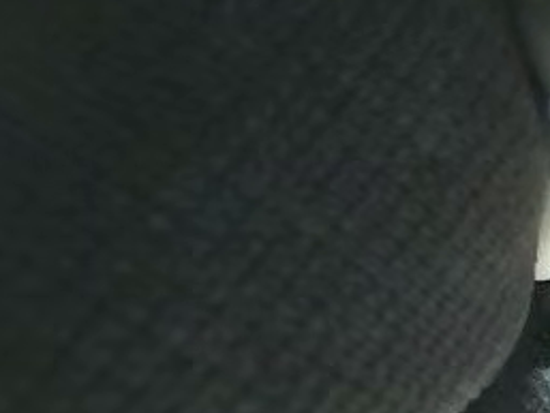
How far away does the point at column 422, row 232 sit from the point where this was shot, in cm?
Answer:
6.2 centimetres
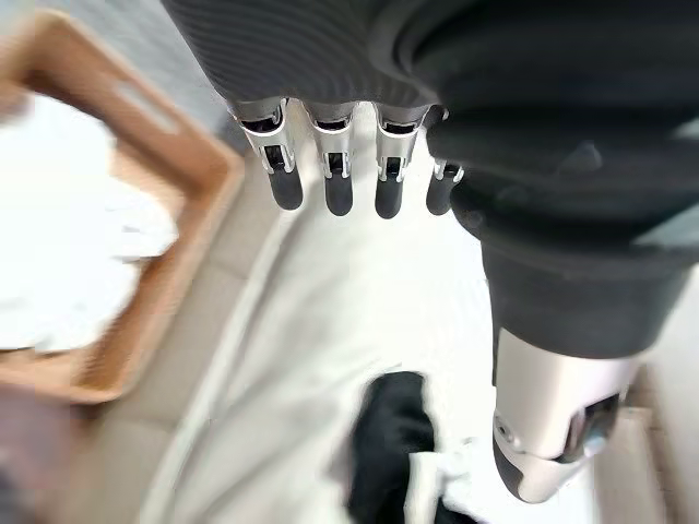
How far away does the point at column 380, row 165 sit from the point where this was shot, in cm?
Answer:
15.1 centimetres
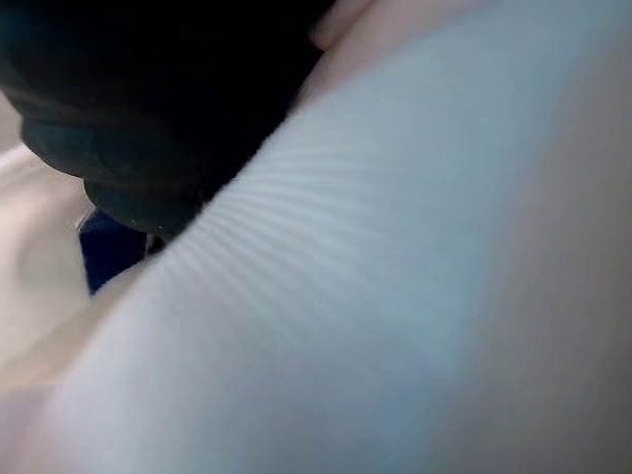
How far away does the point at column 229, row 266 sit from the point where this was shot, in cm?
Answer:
7.9 centimetres
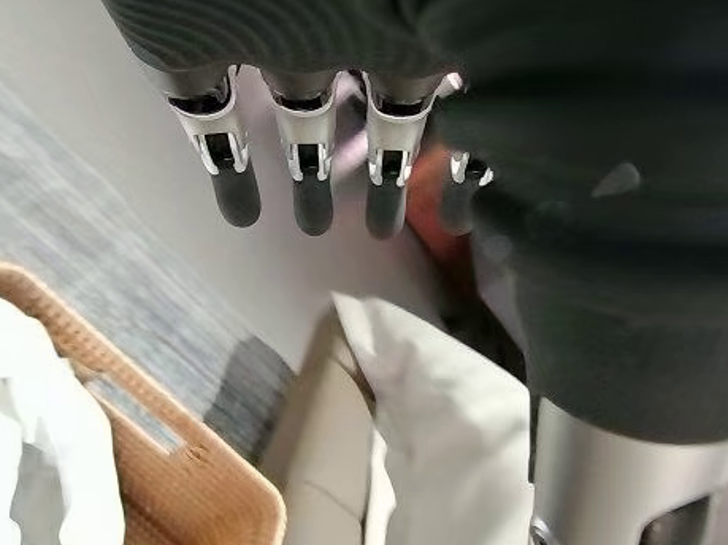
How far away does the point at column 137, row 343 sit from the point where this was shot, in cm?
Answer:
64.5 centimetres
